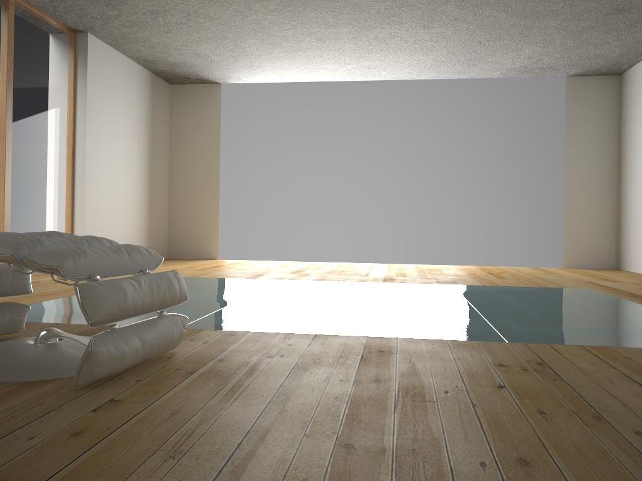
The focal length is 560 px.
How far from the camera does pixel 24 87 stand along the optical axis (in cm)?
500

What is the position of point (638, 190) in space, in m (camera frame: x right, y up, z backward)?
(3.68, 0.39, -6.43)

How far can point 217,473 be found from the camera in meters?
1.05

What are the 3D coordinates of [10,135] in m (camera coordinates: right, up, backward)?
(-2.68, 0.76, -4.81)

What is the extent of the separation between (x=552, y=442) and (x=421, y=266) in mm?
5779

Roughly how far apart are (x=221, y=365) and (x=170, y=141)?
6.43 metres

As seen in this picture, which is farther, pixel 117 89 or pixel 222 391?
pixel 117 89

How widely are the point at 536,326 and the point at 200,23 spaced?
14.1ft

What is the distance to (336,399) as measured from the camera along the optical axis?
1512 millimetres

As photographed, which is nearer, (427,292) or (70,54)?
(427,292)

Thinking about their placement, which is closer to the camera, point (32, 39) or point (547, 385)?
point (547, 385)

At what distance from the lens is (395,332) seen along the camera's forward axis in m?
2.49

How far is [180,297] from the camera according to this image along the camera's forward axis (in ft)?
6.54

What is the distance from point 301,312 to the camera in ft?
9.93

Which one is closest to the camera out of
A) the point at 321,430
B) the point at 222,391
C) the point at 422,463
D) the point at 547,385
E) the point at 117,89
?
the point at 422,463

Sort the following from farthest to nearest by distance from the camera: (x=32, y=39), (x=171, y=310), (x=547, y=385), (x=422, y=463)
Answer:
(x=32, y=39)
(x=171, y=310)
(x=547, y=385)
(x=422, y=463)

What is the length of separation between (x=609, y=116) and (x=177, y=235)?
19.4ft

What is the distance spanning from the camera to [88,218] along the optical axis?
579 centimetres

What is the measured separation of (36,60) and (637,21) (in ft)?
18.5

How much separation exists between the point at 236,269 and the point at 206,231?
1914 millimetres

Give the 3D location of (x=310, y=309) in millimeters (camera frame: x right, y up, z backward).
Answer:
(-62, -487, -3148)

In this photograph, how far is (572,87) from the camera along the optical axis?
7086 millimetres

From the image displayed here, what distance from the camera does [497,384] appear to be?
168 cm
